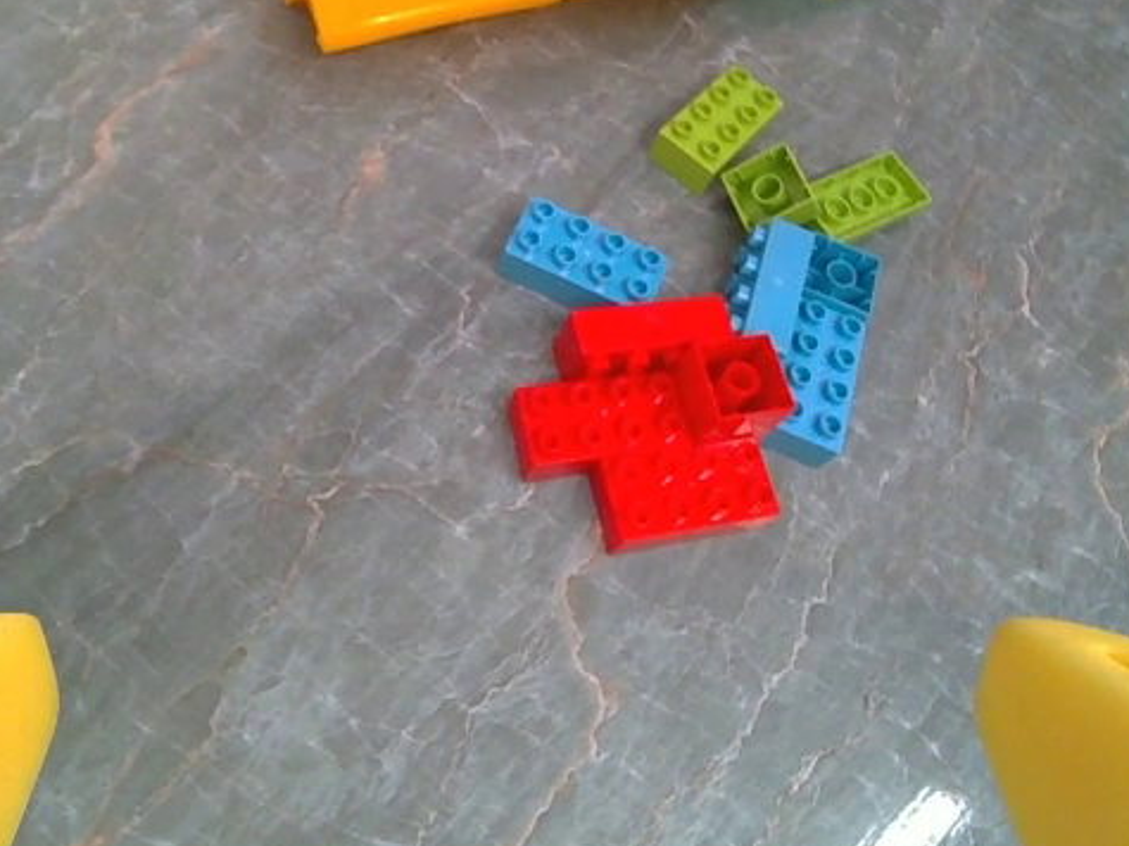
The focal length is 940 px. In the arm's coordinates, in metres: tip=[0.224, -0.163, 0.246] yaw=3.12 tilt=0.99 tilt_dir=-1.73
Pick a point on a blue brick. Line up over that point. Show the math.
Blue brick: pixel (564, 253)
Going straight down, the gripper lands at: (369, 792)
Offset right in the picture ≈ 0.064 m
Offset up in the picture ≈ 0.197 m
Picture right, in the arm's axes = (cos(yaw), sin(yaw)) = (cos(3.12), sin(3.12)) = (-1.000, 0.022)
Picture up, in the arm's axes = (-sin(yaw), cos(yaw)) = (-0.022, -1.000)
Move = offset right × picture right + offset up × picture up = 0.064 × (-1.000, 0.022) + 0.197 × (-0.022, -1.000) = (-0.068, -0.196) m
New position = tip + move = (0.224, -0.163) + (-0.068, -0.196) = (0.156, -0.359) m
Distance to move = √((-0.068)² + (-0.196)²) = 0.207 m
Lined up to begin with (within 0.02 m)? 0.207 ≥ 0.02, so no
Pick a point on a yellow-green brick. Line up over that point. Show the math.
Yellow-green brick: pixel (733, 110)
Going straight down, the gripper lands at: (369, 792)
Offset right in the picture ≈ 0.148 m
Offset up in the picture ≈ 0.287 m
Picture right, in the arm's axes = (cos(yaw), sin(yaw)) = (cos(3.12), sin(3.12)) = (-1.000, 0.022)
Picture up, in the arm's axes = (-sin(yaw), cos(yaw)) = (-0.022, -1.000)
Move = offset right × picture right + offset up × picture up = 0.148 × (-1.000, 0.022) + 0.287 × (-0.022, -1.000) = (-0.154, -0.284) m
New position = tip + move = (0.224, -0.163) + (-0.154, -0.284) = (0.070, -0.447) m
Distance to move = √((-0.154)² + (-0.284)²) = 0.323 m
Lined up to begin with (within 0.02 m)? 0.323 ≥ 0.02, so no
